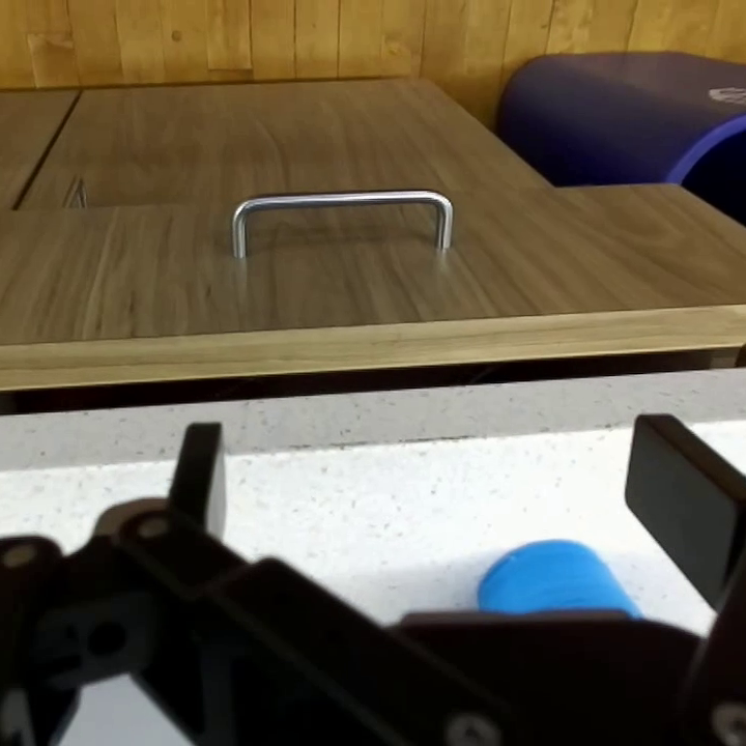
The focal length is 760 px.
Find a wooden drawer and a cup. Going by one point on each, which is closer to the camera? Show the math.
Wooden drawer: at (340, 279), depth ≈ 35.2 cm
Cup: at (551, 581), depth ≈ 31.0 cm
Comparison: 31.0 < 35.2
Answer: cup
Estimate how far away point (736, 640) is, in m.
0.08
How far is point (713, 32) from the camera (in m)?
1.01
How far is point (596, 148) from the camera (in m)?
0.74
